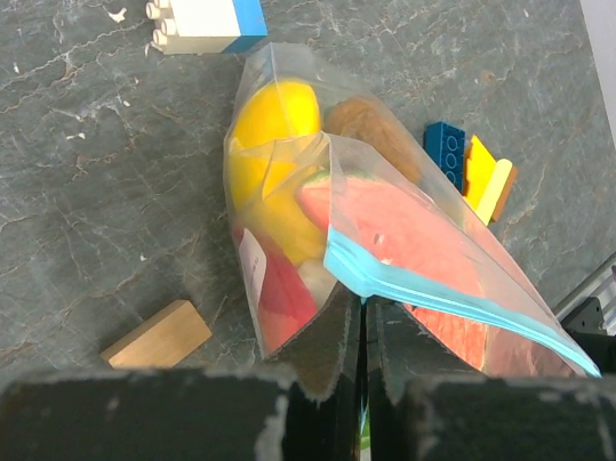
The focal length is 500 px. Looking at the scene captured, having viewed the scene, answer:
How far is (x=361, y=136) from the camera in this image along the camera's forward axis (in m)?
0.28

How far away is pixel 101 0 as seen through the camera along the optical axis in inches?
11.63

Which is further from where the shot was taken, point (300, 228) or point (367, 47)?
point (367, 47)

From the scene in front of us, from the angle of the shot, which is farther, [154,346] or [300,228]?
[154,346]

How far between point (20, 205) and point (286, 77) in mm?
172

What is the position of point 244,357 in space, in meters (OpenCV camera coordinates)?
(-0.040, 0.082, 0.328)

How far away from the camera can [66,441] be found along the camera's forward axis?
0.03 meters

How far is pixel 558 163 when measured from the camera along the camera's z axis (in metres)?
0.55

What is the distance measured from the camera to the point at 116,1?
29.9cm

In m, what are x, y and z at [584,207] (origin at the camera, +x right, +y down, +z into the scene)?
(0.348, -0.029, 0.582)

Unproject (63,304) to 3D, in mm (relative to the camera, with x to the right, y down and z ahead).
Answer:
(-126, 38, 277)

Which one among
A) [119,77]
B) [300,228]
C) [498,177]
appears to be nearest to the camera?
[300,228]

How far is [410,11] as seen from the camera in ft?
1.42

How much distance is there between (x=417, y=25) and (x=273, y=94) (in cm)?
23.5

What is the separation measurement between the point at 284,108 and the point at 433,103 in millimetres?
226

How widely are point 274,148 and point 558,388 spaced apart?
225 millimetres

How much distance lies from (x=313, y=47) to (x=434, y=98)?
13.3cm

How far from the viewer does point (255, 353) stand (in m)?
0.33

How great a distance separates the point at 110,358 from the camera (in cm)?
26.5

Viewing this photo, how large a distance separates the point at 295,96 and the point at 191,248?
0.376ft

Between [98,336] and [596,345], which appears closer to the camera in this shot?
[98,336]

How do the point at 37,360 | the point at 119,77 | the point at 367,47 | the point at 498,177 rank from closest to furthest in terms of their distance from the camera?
the point at 37,360
the point at 119,77
the point at 367,47
the point at 498,177

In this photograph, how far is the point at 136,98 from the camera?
0.30m
